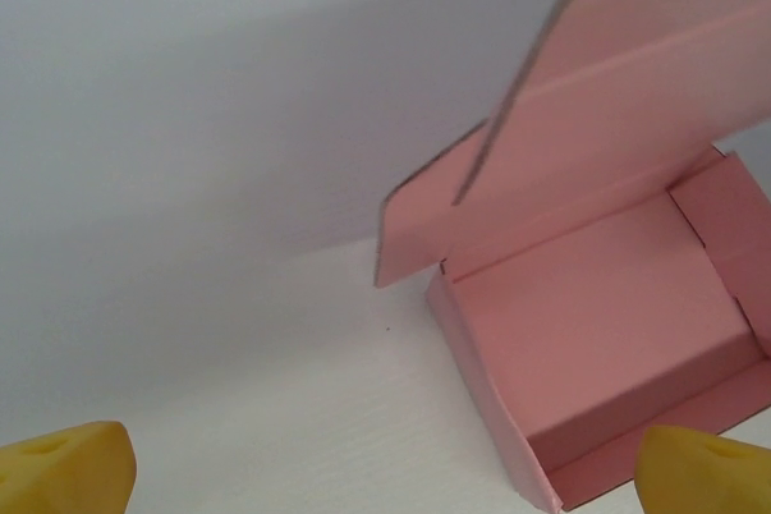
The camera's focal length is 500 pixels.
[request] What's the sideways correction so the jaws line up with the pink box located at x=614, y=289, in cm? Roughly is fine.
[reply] right by 11 centimetres
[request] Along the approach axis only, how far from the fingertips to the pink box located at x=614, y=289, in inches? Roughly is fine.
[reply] 6 inches
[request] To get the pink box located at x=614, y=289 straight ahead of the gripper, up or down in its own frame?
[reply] down
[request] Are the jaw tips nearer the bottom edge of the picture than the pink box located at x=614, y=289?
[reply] yes
